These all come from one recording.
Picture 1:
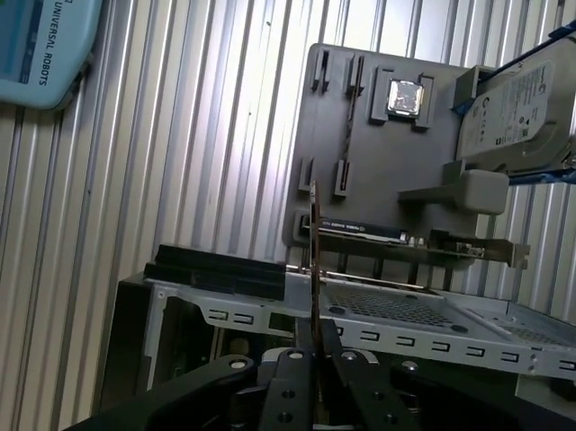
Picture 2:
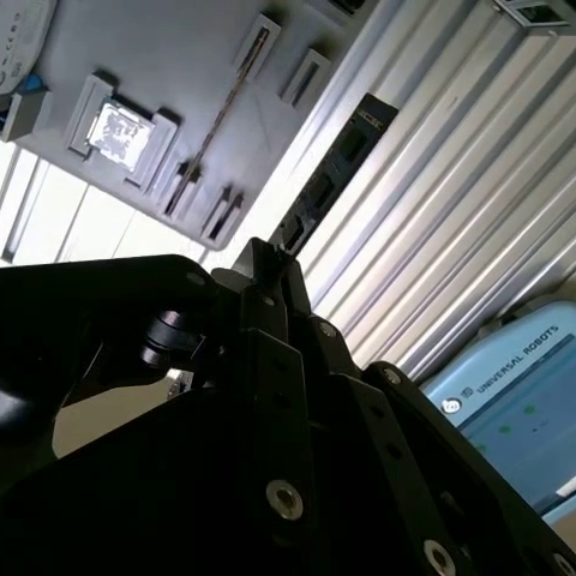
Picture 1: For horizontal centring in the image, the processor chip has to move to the left.
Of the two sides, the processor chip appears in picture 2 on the left.
